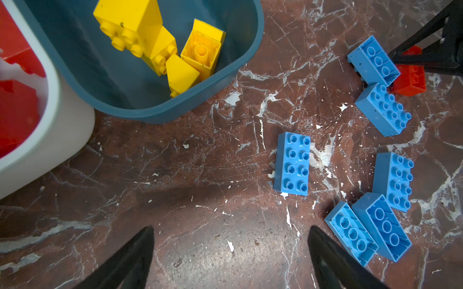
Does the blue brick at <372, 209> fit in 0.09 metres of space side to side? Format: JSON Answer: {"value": true}
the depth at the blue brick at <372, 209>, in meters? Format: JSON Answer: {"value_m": 0.194}
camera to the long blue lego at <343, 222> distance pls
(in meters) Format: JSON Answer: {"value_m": 0.197}
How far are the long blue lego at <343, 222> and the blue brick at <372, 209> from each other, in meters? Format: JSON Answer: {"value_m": 0.036}
